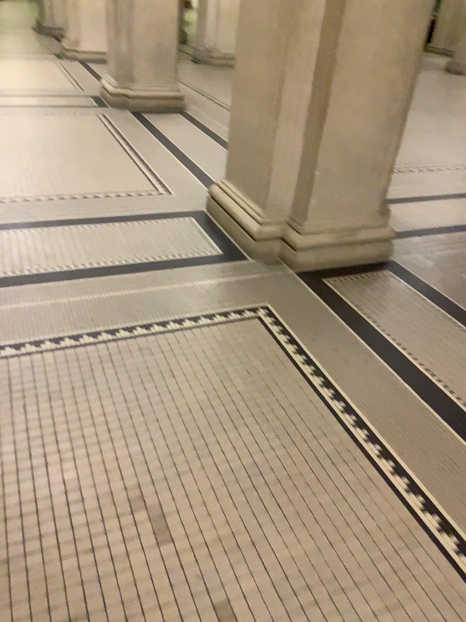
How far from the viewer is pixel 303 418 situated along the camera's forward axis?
2010 millimetres

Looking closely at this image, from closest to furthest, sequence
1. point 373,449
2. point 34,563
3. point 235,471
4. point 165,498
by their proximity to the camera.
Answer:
point 34,563 < point 165,498 < point 235,471 < point 373,449

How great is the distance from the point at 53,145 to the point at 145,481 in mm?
3883

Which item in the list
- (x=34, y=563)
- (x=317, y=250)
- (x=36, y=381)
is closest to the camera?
(x=34, y=563)

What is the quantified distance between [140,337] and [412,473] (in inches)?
49.9

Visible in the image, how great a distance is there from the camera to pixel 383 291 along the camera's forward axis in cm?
296

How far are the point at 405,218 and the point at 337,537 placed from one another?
298cm

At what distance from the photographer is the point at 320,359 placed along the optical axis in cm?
235

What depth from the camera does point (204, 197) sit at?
3928 millimetres

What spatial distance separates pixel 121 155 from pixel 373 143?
99.7 inches

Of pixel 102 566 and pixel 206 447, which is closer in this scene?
pixel 102 566

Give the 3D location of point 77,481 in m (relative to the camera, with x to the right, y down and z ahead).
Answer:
(-0.50, 0.57, 1.66)

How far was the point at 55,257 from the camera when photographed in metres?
2.95

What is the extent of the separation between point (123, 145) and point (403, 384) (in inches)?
146

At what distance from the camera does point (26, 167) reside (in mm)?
4188

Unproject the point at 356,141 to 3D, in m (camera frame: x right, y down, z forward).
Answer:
(0.69, -0.91, 2.87)

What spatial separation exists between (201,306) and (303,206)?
3.01 ft

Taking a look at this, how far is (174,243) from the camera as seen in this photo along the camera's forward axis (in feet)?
10.6

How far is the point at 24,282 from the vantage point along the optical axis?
2.67 metres

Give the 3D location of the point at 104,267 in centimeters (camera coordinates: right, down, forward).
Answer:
(-72, -21, 290)

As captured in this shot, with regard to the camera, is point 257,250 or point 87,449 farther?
point 257,250

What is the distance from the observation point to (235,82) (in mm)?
3227

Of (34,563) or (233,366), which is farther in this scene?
(233,366)
